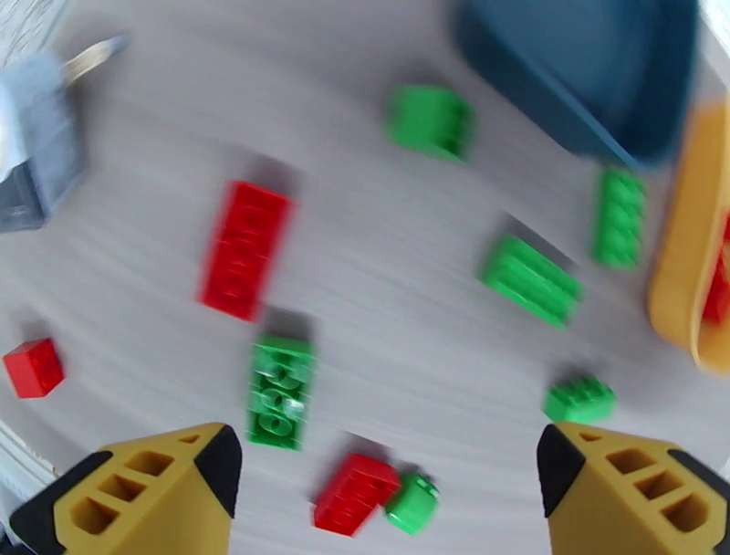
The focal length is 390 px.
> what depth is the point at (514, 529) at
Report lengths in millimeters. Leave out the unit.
281
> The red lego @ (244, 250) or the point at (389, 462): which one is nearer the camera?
red lego @ (244, 250)
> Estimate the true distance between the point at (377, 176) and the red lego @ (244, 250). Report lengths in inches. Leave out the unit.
3.2
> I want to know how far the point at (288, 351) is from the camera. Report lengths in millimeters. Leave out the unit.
191
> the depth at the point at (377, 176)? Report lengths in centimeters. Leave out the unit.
20.4
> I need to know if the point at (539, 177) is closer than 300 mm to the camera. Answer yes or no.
yes
